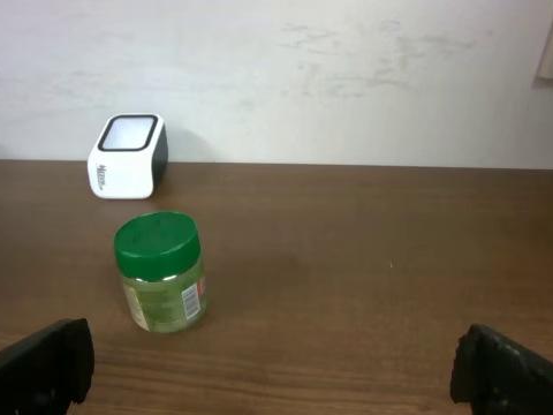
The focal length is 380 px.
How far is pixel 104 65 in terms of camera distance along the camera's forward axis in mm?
571

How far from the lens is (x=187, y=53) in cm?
55.4

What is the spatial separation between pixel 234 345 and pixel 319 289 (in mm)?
101

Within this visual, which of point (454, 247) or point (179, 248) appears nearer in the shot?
point (179, 248)

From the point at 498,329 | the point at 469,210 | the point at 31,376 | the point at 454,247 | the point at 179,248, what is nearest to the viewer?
the point at 31,376

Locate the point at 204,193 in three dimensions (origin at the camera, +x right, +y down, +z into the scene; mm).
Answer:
(-104, -21, 540)

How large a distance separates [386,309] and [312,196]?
225 millimetres

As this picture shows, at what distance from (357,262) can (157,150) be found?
32.1cm

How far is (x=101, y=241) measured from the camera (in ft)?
1.425

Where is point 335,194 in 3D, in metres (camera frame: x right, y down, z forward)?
(0.084, -0.019, 0.534)

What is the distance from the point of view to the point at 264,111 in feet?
1.934

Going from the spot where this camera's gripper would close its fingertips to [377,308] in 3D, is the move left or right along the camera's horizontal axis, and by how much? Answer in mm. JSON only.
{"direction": "right", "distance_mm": 94}

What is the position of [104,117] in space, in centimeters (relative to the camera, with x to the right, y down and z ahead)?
(-28.7, -15.0, 61.2)

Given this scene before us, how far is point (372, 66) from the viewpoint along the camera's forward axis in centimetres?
54.5

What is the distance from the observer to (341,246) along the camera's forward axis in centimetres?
42.6

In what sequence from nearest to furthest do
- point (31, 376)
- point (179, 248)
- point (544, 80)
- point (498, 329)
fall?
point (31, 376)
point (179, 248)
point (498, 329)
point (544, 80)

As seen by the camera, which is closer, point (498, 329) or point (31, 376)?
point (31, 376)

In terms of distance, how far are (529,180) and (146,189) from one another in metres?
0.567

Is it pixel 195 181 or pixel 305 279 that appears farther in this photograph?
pixel 195 181

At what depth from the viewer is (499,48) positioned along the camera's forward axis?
0.521m

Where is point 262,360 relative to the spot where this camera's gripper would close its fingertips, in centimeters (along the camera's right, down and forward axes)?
(-0.9, 8.5, 19.7)

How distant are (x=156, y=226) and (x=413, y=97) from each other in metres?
0.438

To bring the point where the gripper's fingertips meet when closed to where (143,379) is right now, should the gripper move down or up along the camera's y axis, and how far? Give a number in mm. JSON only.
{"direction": "down", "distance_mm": 94}

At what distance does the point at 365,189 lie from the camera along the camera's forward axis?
1.797 ft

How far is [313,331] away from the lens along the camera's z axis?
12.49 inches

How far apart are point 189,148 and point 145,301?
0.381m

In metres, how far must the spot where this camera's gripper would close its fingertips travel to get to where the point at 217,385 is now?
0.206
